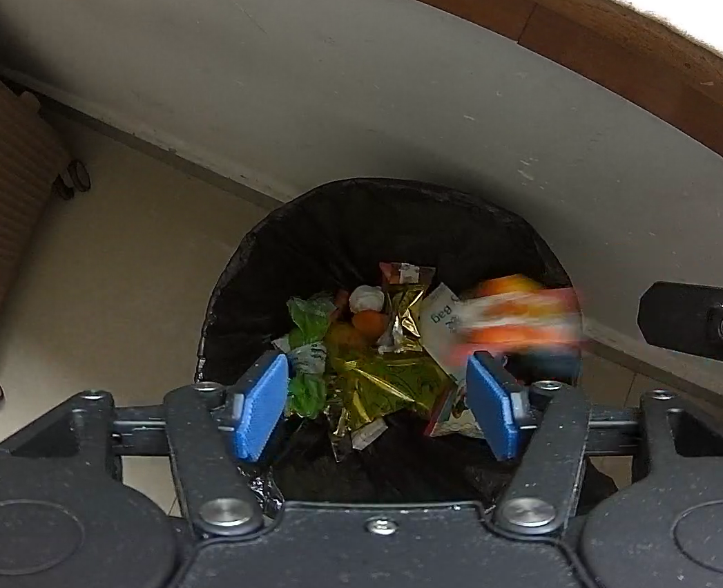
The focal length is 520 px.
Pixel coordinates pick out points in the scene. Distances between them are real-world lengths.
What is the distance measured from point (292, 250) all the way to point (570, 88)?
261mm

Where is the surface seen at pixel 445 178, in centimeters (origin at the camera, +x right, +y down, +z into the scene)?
(7.1, -9.7, 42.6)

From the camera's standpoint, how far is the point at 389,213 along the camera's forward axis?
1.429 ft

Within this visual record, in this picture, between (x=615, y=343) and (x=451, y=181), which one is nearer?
(x=451, y=181)

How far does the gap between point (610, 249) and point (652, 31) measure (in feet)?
1.006

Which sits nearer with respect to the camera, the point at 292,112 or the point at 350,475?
the point at 292,112

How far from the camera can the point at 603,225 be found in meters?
0.379

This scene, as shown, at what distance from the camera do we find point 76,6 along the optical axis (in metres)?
0.367

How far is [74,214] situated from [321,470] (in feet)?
1.966

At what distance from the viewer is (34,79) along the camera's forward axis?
2.164ft

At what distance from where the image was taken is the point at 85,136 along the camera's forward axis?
76.4 centimetres

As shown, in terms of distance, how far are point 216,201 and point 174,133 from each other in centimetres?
15.4

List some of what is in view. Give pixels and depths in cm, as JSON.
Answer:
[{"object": "round black-lined trash bin", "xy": [254, 280], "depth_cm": 41.1}, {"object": "pale tile floor", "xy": [108, 245], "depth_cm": 74.9}]

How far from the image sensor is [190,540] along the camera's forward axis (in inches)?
2.35

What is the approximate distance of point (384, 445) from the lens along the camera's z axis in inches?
19.38

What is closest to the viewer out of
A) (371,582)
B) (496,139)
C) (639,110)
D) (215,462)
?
(371,582)

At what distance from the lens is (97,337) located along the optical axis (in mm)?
735

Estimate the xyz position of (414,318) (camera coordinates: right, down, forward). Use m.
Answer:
(0.053, 0.025, 0.516)
